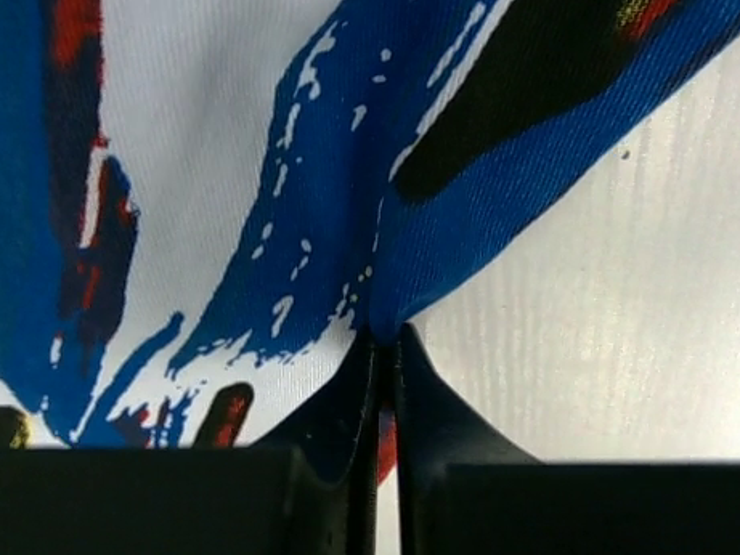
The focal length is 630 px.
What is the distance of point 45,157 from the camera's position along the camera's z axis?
122mm

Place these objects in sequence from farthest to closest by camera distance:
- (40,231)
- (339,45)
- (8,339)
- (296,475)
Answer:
(8,339) → (40,231) → (339,45) → (296,475)

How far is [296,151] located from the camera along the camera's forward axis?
0.119m

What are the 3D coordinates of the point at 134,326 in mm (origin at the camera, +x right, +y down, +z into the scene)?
(-57, 12, 154)

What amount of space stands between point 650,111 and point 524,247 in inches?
1.50

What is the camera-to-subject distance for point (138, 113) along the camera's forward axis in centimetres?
11.7

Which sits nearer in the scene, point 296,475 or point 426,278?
point 296,475

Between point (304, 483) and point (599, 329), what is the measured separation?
0.123 metres

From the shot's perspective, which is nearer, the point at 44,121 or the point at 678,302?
the point at 44,121

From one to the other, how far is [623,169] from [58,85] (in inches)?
4.19

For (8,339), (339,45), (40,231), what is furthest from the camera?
(8,339)

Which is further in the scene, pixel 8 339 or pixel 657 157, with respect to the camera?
pixel 8 339

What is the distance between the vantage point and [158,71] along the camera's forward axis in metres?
0.112

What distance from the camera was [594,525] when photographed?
32 mm

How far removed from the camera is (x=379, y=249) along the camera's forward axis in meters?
0.131

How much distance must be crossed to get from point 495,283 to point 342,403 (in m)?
0.058

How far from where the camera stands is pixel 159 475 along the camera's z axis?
0.034 m

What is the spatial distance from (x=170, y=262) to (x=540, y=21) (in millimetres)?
91

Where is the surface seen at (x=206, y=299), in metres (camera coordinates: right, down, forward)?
(-0.038, 0.005, 0.147)

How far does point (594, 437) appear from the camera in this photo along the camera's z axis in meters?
0.172

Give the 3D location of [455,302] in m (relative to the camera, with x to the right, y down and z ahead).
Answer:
(0.020, 0.006, 0.146)

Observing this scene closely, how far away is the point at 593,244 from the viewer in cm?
13.3

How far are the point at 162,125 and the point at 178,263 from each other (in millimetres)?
34
